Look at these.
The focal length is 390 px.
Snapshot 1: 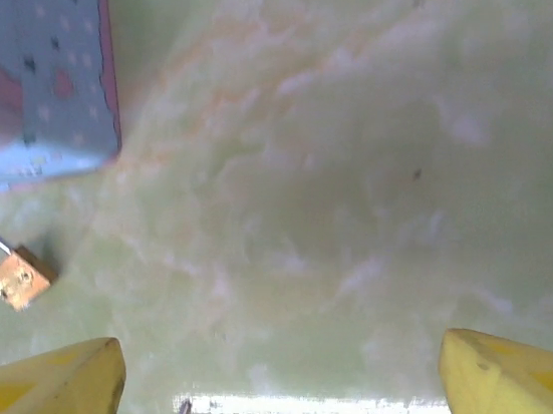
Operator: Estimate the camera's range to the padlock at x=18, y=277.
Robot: 198 mm.
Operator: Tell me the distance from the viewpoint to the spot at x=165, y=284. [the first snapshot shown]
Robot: 191 mm.
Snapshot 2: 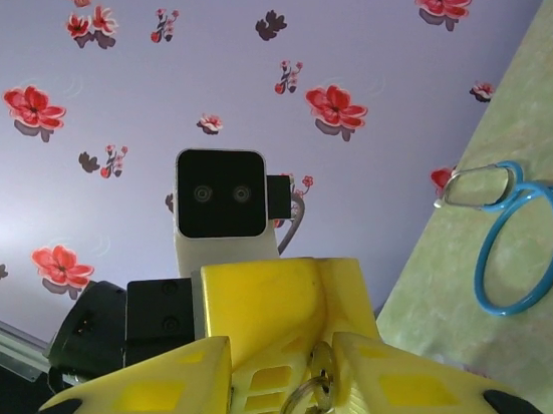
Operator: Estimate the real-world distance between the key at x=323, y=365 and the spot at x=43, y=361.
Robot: 824 mm.
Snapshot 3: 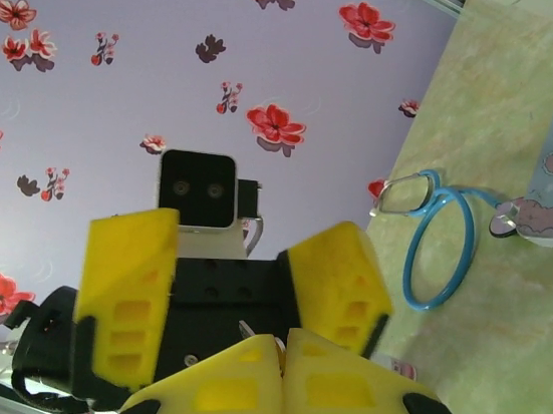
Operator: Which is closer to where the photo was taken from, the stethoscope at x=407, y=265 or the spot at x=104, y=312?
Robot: The spot at x=104, y=312.
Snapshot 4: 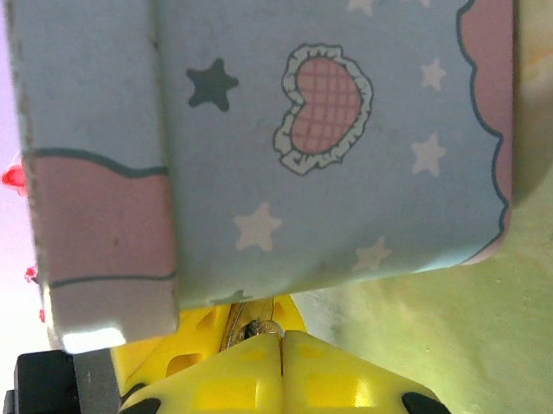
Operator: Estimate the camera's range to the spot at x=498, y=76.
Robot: 66 mm.
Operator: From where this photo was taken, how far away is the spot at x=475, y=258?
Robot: 73 mm.
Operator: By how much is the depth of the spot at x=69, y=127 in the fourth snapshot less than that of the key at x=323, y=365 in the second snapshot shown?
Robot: 48 mm.
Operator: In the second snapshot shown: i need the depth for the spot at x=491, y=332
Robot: 400 mm.
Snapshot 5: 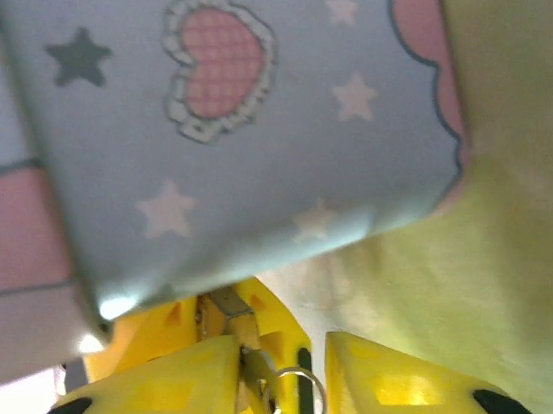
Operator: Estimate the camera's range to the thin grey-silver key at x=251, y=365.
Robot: 91 mm.
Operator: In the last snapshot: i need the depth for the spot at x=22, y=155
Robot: 46 mm.
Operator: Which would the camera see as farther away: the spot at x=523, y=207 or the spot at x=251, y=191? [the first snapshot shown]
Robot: The spot at x=251, y=191.
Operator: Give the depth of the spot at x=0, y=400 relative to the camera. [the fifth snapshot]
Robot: 604 mm.
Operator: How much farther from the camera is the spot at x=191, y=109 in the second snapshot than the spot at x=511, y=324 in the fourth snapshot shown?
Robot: 646 mm.
